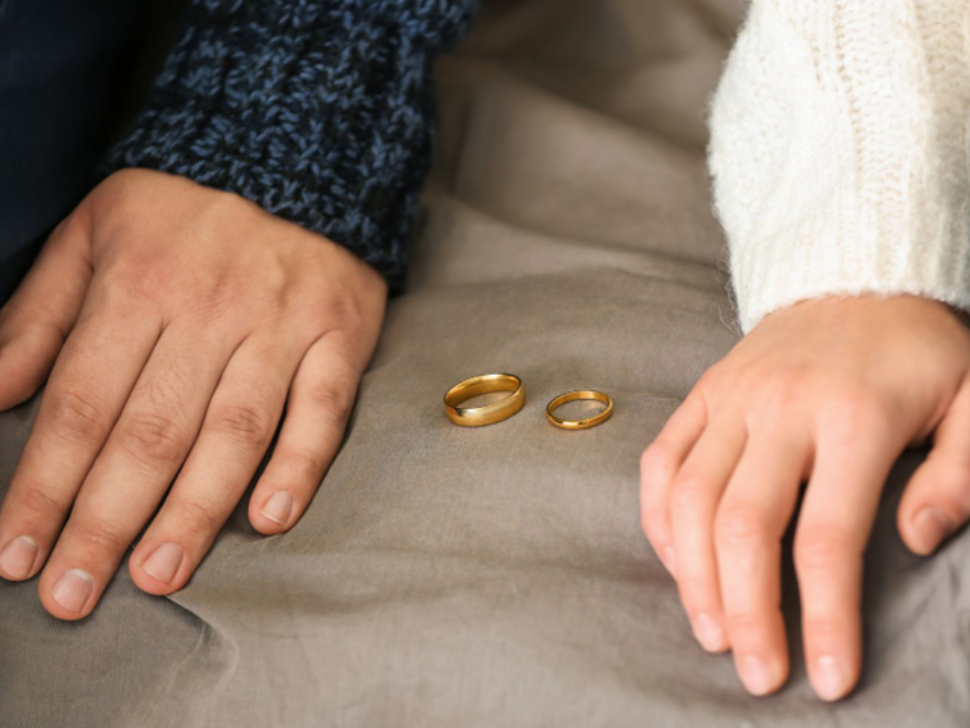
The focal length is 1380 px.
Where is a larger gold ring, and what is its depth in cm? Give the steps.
Pixel: (484, 410)
Endpoints: (446, 410), (525, 390)
Apparent size = sqrt((525 - 446)**2 + (410 - 390)**2) = 81 px
True size ~ 2.2 cm
Depth = focal length * true size / apparent size = 1380 * 2.2 / 81 = 37.5 cm
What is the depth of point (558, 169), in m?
0.476
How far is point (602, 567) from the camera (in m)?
0.328
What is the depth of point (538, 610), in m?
0.316
